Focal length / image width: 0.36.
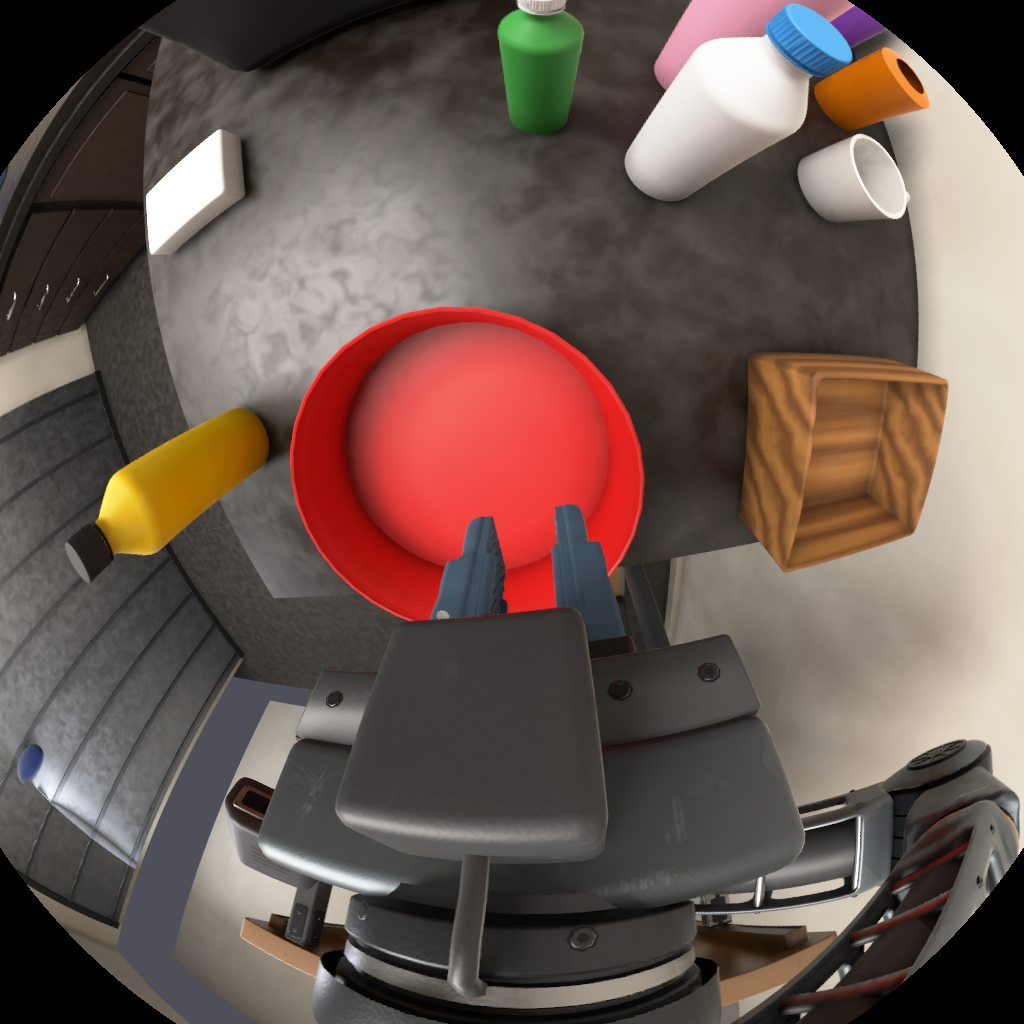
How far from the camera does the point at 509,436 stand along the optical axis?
32.2 centimetres

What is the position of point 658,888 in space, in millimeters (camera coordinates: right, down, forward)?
(20, 51, 28)

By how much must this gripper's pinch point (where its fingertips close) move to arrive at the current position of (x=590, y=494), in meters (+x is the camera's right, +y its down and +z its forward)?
(0.068, -0.028, 0.188)

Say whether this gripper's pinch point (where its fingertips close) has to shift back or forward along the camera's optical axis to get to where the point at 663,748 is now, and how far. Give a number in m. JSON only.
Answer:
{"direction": "back", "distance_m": 0.110}

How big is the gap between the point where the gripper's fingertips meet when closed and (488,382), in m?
0.187

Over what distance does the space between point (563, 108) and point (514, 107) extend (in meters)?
0.036

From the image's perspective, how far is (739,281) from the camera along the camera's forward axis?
23.7 cm

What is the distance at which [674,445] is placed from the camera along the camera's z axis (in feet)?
1.050

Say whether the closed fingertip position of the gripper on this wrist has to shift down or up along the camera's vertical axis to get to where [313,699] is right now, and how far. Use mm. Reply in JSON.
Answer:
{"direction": "down", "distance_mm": 32}

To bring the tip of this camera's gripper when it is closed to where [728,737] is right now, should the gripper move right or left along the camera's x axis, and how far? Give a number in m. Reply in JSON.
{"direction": "right", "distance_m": 0.029}

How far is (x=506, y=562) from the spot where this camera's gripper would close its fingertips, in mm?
237

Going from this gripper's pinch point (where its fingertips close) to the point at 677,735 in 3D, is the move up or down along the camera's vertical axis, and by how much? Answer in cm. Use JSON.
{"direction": "down", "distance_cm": 2.6}

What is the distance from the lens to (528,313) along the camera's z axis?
271 millimetres

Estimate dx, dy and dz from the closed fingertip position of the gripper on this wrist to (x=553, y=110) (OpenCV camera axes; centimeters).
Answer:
(2.2, -29.6, -1.0)

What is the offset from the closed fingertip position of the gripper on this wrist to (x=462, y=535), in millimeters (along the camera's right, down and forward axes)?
(-58, 13, 219)

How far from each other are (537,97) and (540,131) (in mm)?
57

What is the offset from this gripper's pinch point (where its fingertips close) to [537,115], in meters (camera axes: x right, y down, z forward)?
(0.011, -0.298, -0.003)

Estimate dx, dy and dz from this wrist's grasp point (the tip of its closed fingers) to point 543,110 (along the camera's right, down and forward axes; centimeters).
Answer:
(1.5, -29.4, -1.0)

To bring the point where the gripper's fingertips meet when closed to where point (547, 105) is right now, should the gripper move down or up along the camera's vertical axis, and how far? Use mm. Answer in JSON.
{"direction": "up", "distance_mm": 290}
